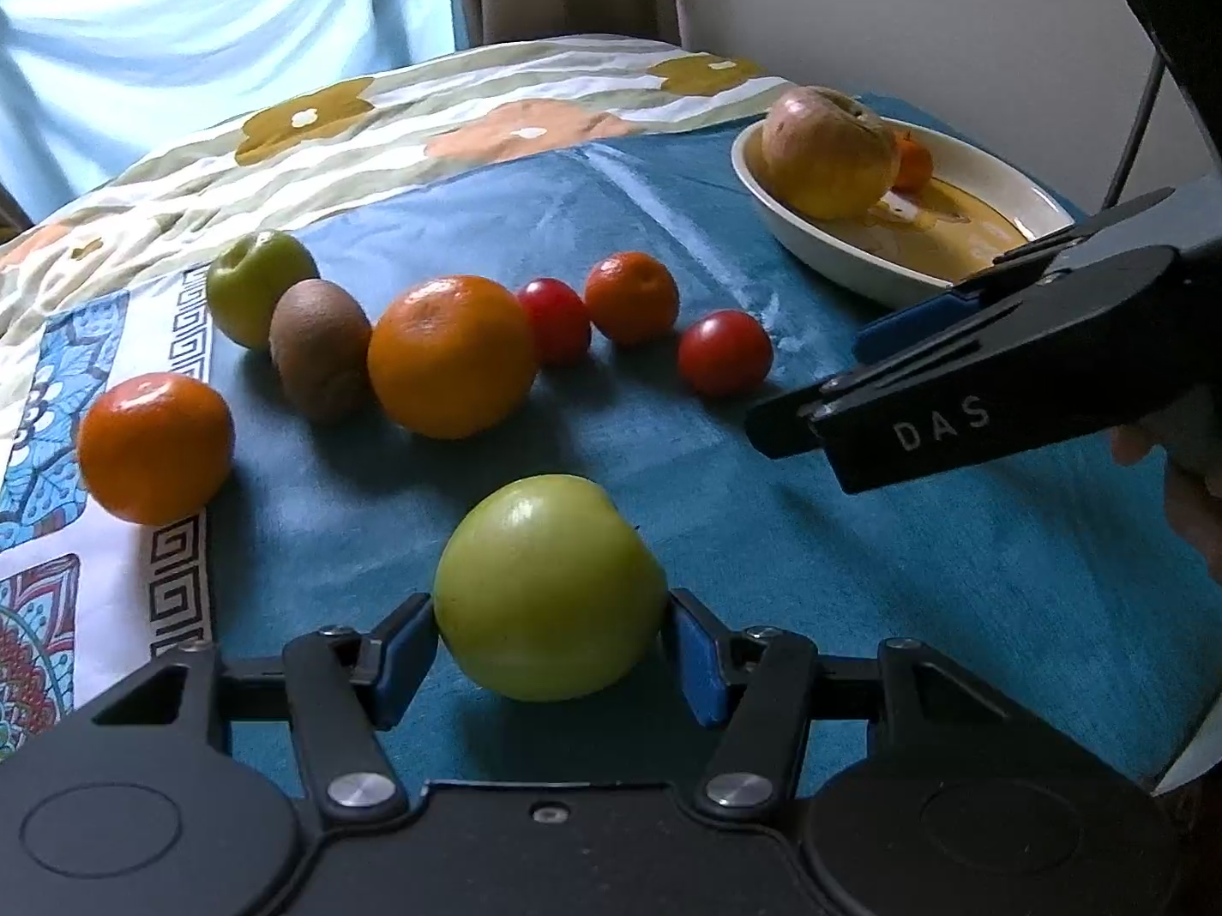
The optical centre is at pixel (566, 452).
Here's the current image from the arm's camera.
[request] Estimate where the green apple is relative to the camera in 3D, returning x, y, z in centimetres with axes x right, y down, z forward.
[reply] (0.0, 2.5, 12.6)
